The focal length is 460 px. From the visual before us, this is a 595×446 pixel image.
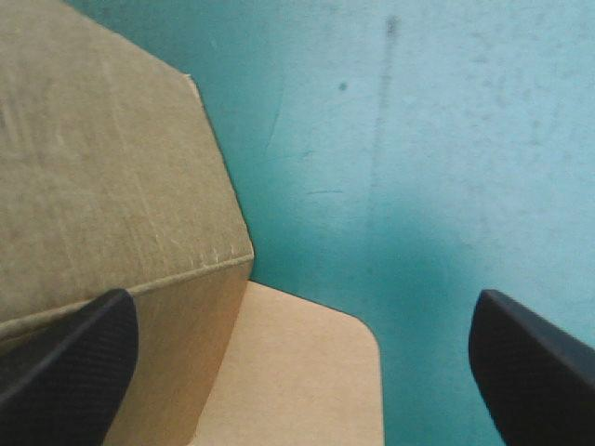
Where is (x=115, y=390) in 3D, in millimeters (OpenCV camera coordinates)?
(-43, 45, 111)

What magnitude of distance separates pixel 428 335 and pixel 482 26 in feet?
0.492

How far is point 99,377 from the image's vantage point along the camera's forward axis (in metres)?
0.103

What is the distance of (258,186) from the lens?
0.241m

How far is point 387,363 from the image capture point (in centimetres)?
22.5

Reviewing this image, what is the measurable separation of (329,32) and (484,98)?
0.272 ft

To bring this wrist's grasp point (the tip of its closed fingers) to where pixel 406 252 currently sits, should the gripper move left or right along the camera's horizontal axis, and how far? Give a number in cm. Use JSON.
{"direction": "right", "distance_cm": 5.2}

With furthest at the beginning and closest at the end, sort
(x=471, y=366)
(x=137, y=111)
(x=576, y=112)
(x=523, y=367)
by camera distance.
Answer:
(x=576, y=112), (x=137, y=111), (x=471, y=366), (x=523, y=367)

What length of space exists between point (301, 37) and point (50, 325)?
0.187 metres

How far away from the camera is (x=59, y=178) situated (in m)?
0.119

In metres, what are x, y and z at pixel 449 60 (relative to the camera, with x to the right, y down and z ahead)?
(0.074, -0.068, 0.223)

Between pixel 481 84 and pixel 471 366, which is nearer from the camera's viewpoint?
pixel 471 366

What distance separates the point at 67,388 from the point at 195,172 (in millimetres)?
124

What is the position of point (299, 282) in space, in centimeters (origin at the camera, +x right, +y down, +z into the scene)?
(0.2, 4.1, 23.5)

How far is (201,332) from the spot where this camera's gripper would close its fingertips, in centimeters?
8.4

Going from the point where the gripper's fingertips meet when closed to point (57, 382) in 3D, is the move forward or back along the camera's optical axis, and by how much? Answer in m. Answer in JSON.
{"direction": "back", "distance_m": 0.036}

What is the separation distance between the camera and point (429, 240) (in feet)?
0.730

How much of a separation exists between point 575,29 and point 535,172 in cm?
6.8

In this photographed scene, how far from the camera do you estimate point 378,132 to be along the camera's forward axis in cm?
22.9

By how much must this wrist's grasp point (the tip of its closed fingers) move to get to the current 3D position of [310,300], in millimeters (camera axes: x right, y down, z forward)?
(6, 19, 112)

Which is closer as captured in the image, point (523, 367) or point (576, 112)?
point (523, 367)

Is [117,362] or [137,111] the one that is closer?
[117,362]

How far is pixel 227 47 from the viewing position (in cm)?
24.7

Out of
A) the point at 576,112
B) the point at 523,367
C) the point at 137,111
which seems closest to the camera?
the point at 523,367

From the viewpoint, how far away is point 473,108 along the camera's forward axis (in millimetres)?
220

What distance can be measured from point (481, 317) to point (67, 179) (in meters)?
0.112

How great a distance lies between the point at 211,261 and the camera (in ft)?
0.606
